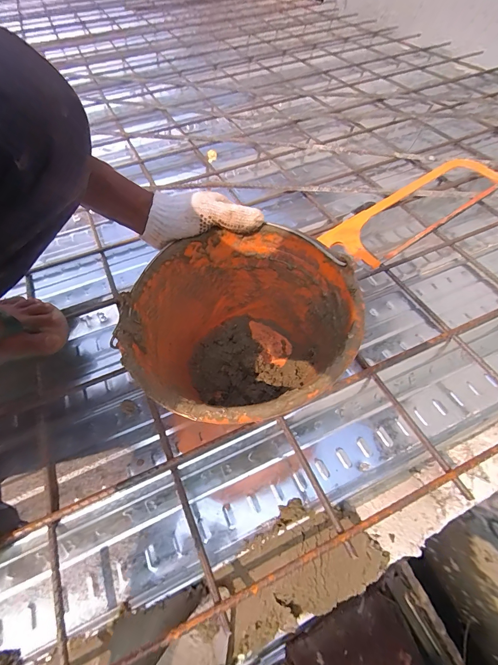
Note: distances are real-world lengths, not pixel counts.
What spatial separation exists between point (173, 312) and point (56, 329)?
0.225 m

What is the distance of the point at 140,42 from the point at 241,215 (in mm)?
1727

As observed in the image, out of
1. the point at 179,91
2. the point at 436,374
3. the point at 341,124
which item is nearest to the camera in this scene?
the point at 436,374

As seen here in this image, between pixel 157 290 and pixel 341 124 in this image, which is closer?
pixel 157 290

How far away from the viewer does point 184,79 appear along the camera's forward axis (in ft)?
3.858

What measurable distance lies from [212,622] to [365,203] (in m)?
0.705

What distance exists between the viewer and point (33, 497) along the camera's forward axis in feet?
1.351

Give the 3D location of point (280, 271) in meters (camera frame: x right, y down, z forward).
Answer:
(0.041, -0.083, 0.453)

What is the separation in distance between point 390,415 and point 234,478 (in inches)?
9.65

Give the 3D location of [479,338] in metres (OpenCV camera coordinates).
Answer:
(0.363, 0.008, 0.541)

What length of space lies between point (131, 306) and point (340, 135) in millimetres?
885

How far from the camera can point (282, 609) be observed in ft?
1.274

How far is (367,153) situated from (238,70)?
29.95 inches

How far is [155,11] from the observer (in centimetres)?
184.8

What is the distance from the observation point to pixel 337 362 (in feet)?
1.053

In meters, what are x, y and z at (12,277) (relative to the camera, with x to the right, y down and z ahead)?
(-0.266, -0.062, 0.366)

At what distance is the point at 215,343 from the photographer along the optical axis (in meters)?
0.492

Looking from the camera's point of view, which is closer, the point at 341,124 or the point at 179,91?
the point at 341,124

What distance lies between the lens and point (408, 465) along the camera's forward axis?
47.0 cm

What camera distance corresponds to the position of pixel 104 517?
40.6cm

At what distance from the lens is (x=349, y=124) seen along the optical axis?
934 millimetres

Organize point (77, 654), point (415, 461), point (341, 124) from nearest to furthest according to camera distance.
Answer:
point (77, 654), point (415, 461), point (341, 124)

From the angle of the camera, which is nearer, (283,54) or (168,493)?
(168,493)
